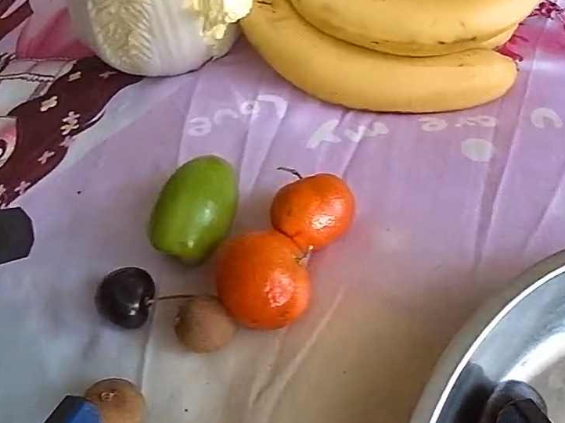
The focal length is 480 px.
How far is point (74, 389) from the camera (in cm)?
19.1
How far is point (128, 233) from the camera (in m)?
0.227
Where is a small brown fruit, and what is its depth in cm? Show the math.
Location: (205, 328)
Endpoints: (186, 301), (219, 349)
Size in the image = √((219 − 186)² + (349 − 301)²) = 58 px
Real size ≈ 2.3 cm
Depth = focal length × real size ÷ size in the image = 480 × 2.3 ÷ 58 = 19.0 cm
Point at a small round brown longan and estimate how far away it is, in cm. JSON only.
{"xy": [122, 405], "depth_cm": 17.1}
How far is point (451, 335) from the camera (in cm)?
19.1
